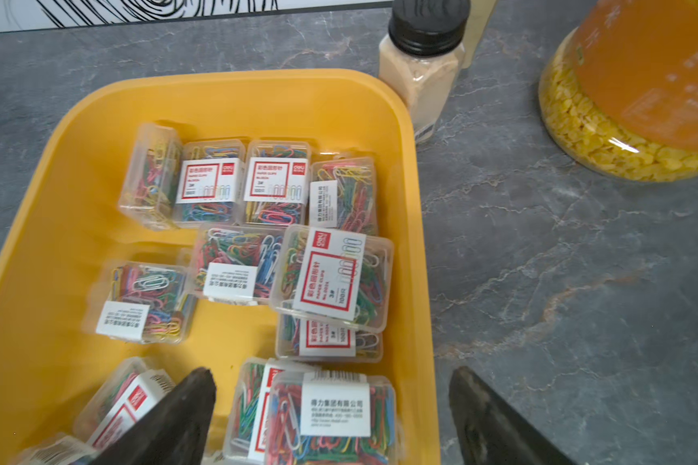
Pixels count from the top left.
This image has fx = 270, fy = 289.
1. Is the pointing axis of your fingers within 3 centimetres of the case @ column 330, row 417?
No
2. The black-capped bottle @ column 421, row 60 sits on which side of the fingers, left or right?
Right
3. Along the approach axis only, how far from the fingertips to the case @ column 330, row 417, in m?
0.02 metres
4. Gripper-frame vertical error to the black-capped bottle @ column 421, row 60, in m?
Up: 0.10 metres
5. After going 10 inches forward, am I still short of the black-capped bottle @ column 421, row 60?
No
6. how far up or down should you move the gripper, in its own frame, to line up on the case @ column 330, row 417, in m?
Down: 0.06 metres
